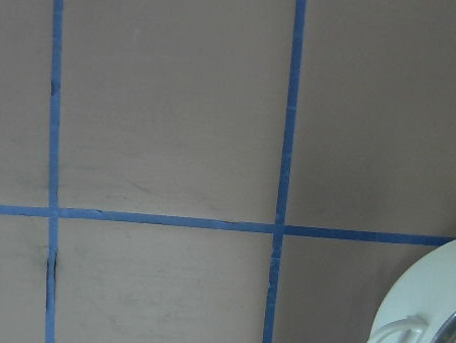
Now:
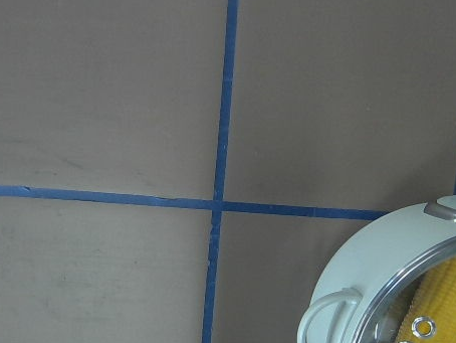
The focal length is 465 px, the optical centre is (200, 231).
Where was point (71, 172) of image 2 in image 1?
[140, 196]
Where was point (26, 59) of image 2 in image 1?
[102, 92]
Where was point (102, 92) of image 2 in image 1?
[171, 121]
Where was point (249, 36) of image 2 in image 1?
[313, 66]
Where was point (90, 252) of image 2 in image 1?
[156, 272]
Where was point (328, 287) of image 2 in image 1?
[392, 314]
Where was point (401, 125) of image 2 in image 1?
out of view
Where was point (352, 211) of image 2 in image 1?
[416, 237]
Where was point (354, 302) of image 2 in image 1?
[419, 330]
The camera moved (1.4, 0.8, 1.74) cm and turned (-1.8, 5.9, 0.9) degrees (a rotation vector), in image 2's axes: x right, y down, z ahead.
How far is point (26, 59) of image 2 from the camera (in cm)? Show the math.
Match in image 1: (102, 92)
Lens distortion: small
Without the rotation = (102, 92) rotated by (1.8, -5.9, -0.9) degrees = (47, 74)
Disparity in x = 47 - 26 = 21 px
Pixels from centre = 47 - 200 = -153 px
Depth = (focal length * move right - pixels from centre * move ahead) / disparity = (465 * 1.4 - (-153) * 1.74) / 21 = (651 - (-266.22)) / 21 = 917.22 / 21 = 43.7 cm
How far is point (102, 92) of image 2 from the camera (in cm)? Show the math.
Match in image 1: (171, 121)
Lens distortion: small
Without the rotation = (171, 121) rotated by (1.8, -5.9, -0.9) degrees = (120, 105)
Disparity in x = 120 - 102 = 18 px
Pixels from centre = 120 - 200 = -80 px
Depth = (focal length * move right - pixels from centre * move ahead) / disparity = (465 * 1.4 - (-80) * 1.74) / 18 = (651 - (-139.2)) / 18 = 790.2 / 18 = 43.9 cm
